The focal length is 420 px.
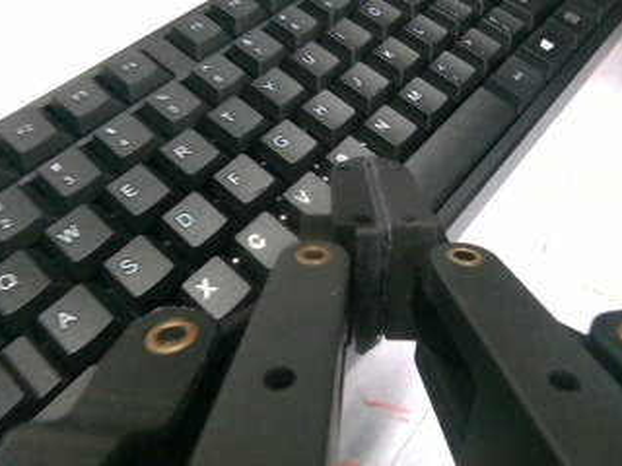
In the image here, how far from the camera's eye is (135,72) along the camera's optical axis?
0.144 m

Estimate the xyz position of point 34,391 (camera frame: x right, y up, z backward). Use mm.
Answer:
(-64, -37, -101)

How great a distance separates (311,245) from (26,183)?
0.099m

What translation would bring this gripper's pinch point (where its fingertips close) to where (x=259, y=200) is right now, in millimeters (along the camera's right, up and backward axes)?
(-26, 5, -17)

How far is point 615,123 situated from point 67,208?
0.203 metres

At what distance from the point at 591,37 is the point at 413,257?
159 millimetres

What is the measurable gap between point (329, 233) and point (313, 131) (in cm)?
6.4

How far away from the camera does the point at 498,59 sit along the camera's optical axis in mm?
158

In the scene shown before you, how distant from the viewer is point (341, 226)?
7.8 cm

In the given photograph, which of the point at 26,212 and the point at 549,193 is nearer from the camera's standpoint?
the point at 26,212

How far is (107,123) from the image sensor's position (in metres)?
0.134

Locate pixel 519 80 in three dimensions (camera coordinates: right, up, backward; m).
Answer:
(0.077, 0.056, -0.150)

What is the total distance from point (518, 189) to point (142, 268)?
0.128 metres

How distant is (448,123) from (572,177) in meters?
0.056

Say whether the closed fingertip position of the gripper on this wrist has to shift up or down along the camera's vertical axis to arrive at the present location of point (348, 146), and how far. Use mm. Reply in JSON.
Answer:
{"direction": "up", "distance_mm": 23}

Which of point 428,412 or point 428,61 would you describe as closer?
point 428,412

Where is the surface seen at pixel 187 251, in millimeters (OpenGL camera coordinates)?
(-33, -5, -117)

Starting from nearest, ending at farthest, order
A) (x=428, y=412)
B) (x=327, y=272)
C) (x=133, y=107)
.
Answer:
(x=327, y=272), (x=428, y=412), (x=133, y=107)

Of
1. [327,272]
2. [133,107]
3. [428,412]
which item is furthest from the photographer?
[133,107]

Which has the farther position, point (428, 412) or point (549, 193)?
point (549, 193)

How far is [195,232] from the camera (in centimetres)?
11.8

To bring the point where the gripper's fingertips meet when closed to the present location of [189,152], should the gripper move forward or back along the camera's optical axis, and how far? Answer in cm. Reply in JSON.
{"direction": "forward", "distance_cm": 2.3}

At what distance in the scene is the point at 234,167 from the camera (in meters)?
0.128

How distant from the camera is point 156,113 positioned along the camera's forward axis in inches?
5.40

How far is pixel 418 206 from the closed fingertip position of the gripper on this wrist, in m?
0.027

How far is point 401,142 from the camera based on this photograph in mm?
134

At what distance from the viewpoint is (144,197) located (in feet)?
0.401
